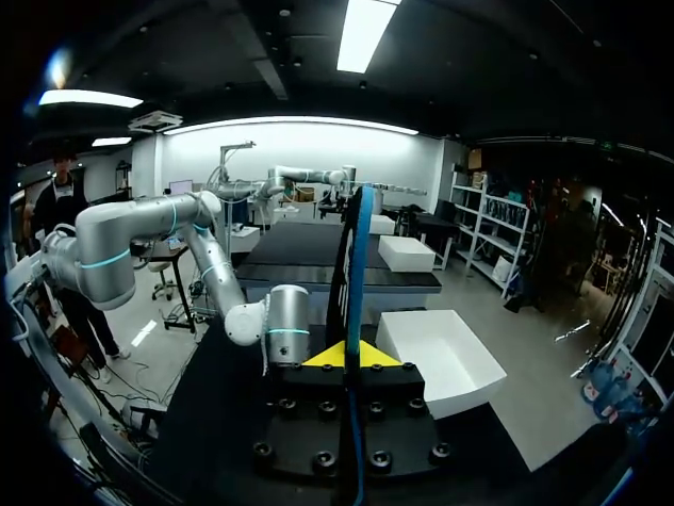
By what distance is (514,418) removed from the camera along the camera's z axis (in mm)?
902

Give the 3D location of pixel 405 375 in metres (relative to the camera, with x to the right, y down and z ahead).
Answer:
(0.026, 0.048, 0.076)

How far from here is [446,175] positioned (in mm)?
4366

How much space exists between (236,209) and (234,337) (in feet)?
10.007

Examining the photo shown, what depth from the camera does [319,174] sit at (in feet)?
4.827

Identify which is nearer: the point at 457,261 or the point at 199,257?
the point at 199,257

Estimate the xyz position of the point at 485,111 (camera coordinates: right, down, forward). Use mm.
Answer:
(2704, -2724, 2886)

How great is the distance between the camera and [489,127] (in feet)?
9.515

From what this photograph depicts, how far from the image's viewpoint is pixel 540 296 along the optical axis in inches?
94.07

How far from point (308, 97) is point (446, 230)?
3.757m

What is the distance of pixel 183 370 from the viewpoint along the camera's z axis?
126.7 centimetres

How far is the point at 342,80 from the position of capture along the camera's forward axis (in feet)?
11.215

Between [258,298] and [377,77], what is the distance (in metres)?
4.142

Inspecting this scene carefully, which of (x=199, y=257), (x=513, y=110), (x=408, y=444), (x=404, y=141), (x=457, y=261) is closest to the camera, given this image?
(x=408, y=444)

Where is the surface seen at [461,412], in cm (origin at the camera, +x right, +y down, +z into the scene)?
(36.2, 47.7, 46.2)

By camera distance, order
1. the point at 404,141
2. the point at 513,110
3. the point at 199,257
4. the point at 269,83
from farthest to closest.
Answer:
the point at 404,141 → the point at 269,83 → the point at 513,110 → the point at 199,257

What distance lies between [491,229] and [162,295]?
17.717 ft

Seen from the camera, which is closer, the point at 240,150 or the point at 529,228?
the point at 529,228

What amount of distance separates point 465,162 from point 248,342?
544.4 cm

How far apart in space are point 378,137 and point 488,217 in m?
2.737

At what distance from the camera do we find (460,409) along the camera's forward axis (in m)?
0.449

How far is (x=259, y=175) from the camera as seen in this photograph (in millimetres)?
4352

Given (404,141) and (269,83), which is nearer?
(269,83)
